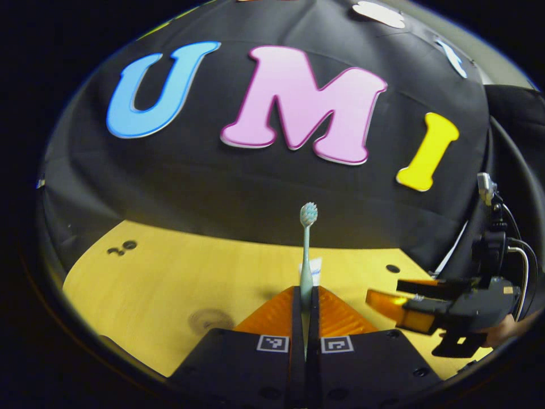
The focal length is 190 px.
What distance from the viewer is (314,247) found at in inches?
21.85

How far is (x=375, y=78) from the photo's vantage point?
0.31 meters

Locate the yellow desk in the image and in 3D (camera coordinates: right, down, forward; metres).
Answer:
(172, 273), at (-0.250, 0.180, 0.362)

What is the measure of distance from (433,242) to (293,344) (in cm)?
83.0

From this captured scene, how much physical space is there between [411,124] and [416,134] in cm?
4.0

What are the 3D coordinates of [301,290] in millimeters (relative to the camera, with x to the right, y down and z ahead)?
(19, 75, 125)

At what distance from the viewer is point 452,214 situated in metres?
0.47

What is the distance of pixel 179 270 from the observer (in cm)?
38.1

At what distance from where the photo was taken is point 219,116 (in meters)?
0.36

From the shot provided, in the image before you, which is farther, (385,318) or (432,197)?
(432,197)

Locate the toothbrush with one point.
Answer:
(306, 250)

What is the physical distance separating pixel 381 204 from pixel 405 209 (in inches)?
4.12

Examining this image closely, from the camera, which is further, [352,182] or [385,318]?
[352,182]

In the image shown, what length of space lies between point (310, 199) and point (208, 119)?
0.35m

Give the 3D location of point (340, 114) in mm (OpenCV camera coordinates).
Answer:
(153, -252, 370)

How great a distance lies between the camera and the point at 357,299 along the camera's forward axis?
1.067 feet

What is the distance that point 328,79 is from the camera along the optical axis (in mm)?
325

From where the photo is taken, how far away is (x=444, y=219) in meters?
0.49

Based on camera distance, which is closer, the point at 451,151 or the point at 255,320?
the point at 255,320
